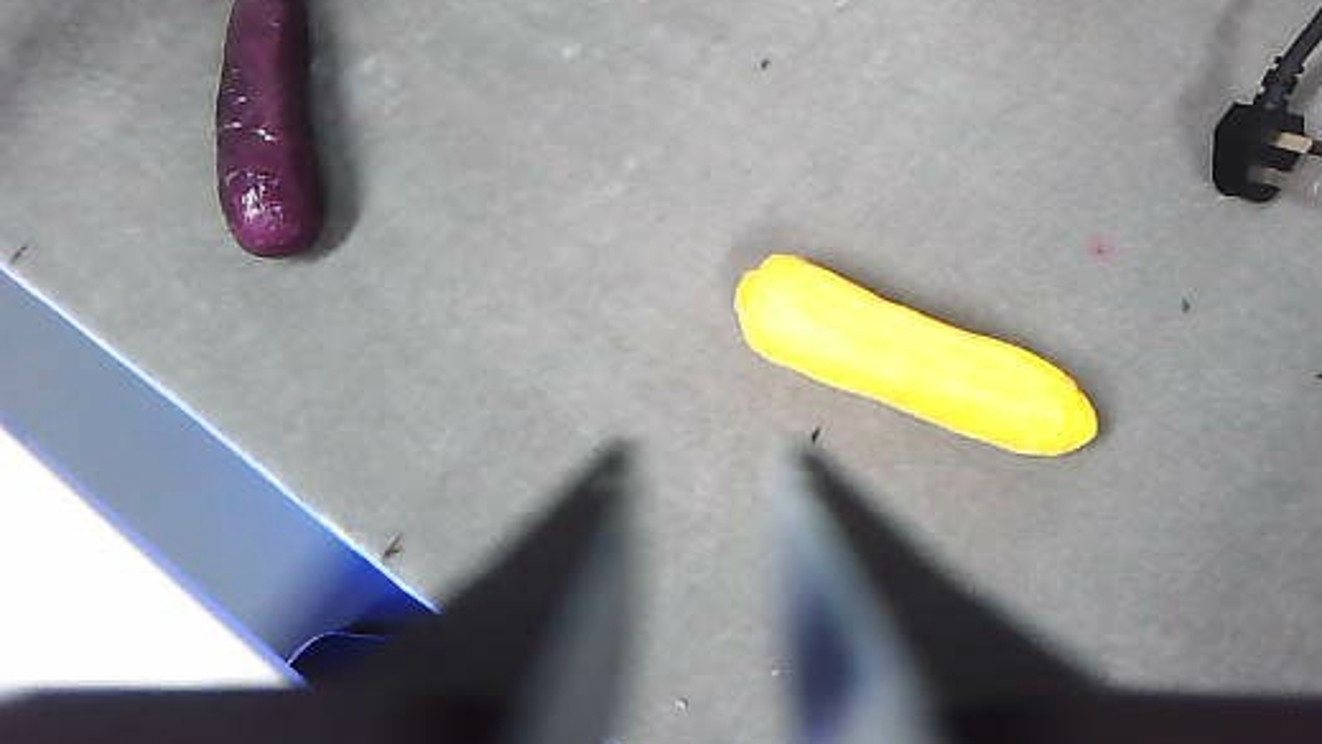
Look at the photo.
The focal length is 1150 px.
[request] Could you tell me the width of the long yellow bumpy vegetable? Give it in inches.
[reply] 1.3 in
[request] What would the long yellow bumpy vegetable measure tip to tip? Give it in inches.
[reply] 5.3 in
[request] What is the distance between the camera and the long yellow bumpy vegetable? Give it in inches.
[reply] 16.0 in
